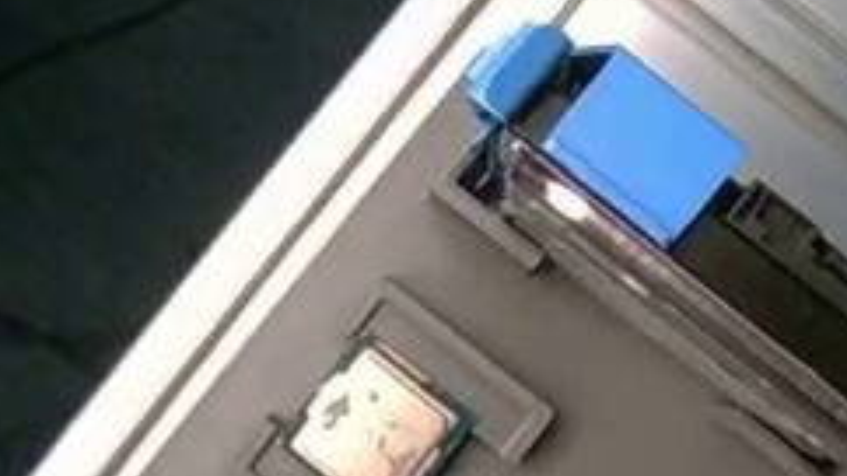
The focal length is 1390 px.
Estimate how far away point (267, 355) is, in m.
0.363
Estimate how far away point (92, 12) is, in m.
1.168
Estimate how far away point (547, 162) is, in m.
0.220
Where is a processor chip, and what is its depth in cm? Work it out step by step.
Location: (379, 432)
Endpoints: (320, 386), (432, 475)
Apparent span = sqrt((432 - 320)**2 + (475 - 386)**2) = 143 px
Real span ~ 3.6 cm
Distance = focal length * real span / apparent span = 1390 * 3.6 / 143 = 35.0 cm
